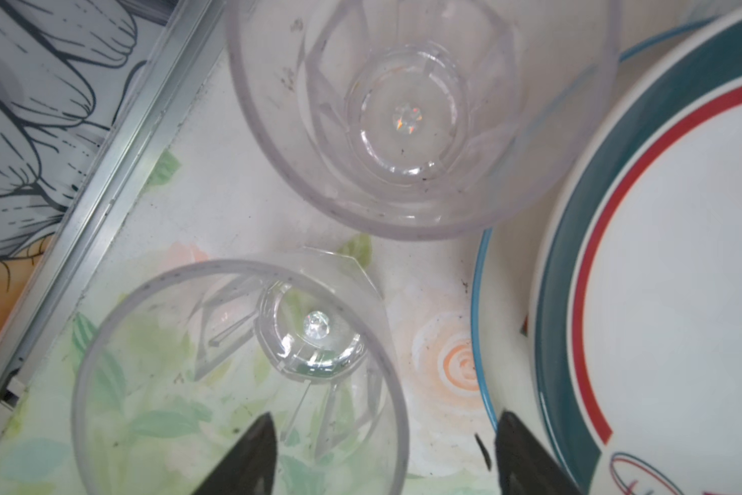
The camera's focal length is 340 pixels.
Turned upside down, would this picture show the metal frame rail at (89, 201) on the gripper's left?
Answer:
No.
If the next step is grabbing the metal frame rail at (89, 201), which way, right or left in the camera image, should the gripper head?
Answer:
Left.
